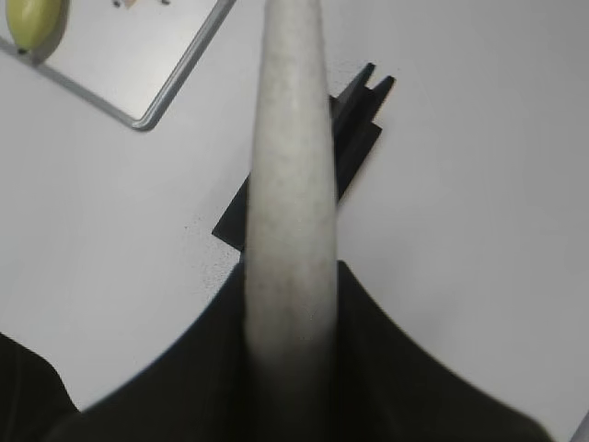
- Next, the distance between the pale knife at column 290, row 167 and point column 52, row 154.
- 35.3 centimetres
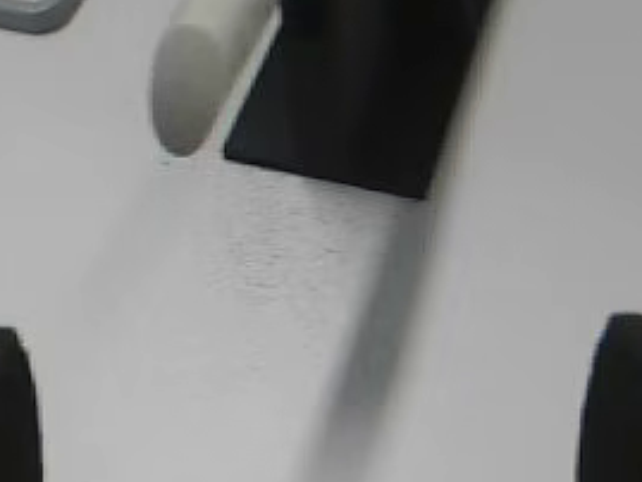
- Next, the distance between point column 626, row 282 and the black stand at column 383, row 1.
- 12.9 centimetres
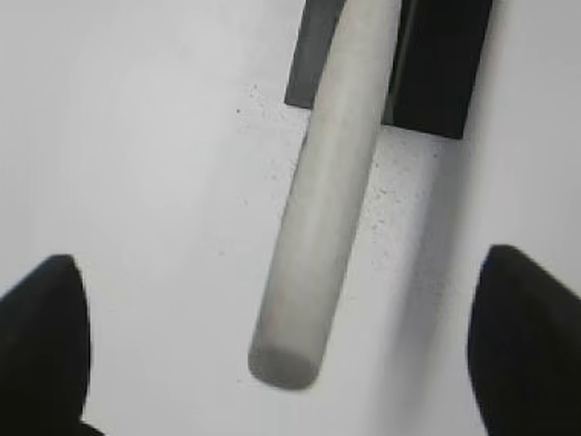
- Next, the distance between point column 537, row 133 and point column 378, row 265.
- 8.9 centimetres
